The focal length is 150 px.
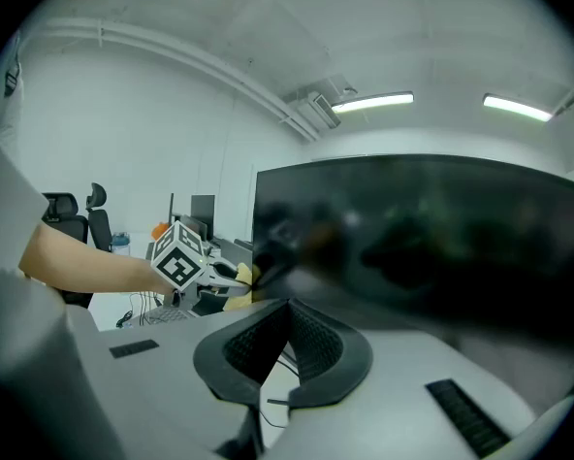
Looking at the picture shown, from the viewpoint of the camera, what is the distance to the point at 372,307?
0.442ft

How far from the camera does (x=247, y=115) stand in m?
1.978

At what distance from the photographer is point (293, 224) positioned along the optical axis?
21.3 cm

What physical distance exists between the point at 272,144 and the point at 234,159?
2.873ft

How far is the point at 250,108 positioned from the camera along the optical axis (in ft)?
6.473

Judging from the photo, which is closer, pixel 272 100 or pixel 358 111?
pixel 272 100

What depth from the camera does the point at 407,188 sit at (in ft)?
0.352

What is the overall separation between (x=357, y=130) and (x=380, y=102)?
3.125ft

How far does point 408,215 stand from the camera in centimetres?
10.9

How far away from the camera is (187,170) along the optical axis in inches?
62.28

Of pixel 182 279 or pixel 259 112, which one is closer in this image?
pixel 182 279

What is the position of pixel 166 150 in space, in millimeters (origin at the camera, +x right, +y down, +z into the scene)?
(-1448, -923, 1333)

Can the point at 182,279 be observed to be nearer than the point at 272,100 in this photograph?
Yes

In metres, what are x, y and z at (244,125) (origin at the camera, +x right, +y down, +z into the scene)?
(-0.688, -1.656, 1.994)

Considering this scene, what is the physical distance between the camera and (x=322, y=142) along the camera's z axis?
2.795 meters

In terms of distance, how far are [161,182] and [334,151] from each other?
292.1 cm

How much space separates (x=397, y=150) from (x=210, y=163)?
291.2cm

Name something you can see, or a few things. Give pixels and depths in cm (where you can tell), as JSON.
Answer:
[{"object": "screen", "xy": [440, 239]}, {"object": "cloth", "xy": [239, 278], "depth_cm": 31.9}]
